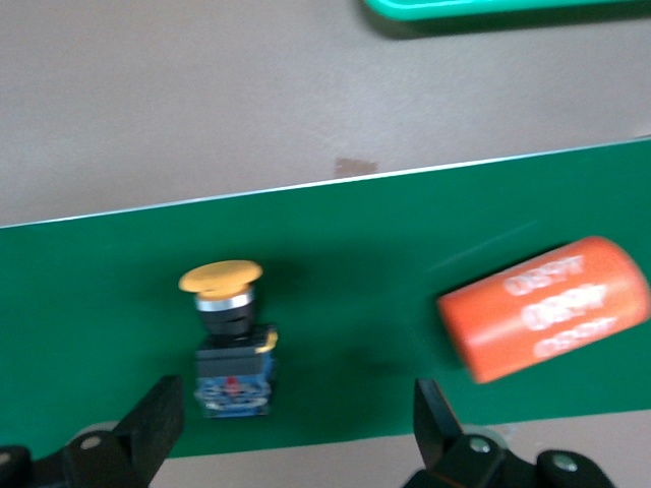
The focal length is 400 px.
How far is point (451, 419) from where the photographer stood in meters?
0.118

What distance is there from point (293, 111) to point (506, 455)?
233 millimetres

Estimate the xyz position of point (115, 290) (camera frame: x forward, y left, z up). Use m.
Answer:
(0.215, 0.117, -0.025)

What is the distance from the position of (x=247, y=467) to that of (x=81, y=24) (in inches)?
13.62

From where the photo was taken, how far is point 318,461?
1.013 feet

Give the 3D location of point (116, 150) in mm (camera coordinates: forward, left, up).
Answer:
(276, 150, 67)

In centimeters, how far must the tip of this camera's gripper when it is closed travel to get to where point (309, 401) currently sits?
6.4

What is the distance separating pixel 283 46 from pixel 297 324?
18.4 centimetres

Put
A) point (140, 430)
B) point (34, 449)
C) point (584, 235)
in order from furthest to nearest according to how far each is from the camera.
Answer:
point (34, 449)
point (584, 235)
point (140, 430)

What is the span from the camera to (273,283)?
0.212 metres

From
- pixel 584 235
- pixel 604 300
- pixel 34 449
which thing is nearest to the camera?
pixel 604 300

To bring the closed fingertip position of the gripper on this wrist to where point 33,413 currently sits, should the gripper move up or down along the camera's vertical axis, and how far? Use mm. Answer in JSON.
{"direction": "down", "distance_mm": 38}

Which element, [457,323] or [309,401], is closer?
[457,323]

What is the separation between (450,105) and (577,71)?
86 mm

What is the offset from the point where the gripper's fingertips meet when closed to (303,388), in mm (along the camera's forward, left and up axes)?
(56, 3, -21)

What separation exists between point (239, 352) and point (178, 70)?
7.81 inches

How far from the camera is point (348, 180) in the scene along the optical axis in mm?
204

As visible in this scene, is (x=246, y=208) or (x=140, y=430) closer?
(x=140, y=430)

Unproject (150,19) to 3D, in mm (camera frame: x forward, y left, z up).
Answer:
(263, 120, 152)

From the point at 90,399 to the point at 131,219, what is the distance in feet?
0.357

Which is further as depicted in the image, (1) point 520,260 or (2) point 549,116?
(2) point 549,116

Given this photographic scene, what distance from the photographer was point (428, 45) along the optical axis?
0.259 m

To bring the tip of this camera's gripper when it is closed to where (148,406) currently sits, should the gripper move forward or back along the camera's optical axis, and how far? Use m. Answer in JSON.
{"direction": "back", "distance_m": 0.039}

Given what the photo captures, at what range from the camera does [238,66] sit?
26.5cm

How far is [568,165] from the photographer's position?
19.8 centimetres

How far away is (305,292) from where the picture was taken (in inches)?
8.34

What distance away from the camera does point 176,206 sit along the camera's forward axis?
20.7cm
